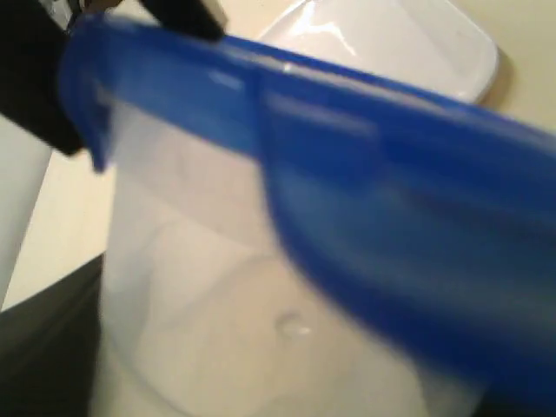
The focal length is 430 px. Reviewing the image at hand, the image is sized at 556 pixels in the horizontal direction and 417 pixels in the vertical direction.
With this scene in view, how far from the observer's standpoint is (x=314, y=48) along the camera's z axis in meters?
0.307

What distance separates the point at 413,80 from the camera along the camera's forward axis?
0.231 m

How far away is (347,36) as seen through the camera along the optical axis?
0.945 feet

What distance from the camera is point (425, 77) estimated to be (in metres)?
0.227

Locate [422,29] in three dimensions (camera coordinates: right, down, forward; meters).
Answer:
(0.083, -0.091, 0.245)

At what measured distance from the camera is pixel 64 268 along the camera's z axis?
0.426m

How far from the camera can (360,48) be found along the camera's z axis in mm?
273

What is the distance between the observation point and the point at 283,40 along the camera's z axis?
343 millimetres

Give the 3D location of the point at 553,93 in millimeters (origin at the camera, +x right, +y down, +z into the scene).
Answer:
(112, -39, 174)

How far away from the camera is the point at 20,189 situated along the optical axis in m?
0.600

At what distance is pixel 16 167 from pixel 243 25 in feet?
1.356

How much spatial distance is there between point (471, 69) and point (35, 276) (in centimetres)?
46.9

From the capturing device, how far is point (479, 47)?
0.209 m

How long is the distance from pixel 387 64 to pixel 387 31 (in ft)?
0.094

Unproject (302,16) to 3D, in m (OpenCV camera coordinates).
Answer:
(0.021, -0.137, 0.341)
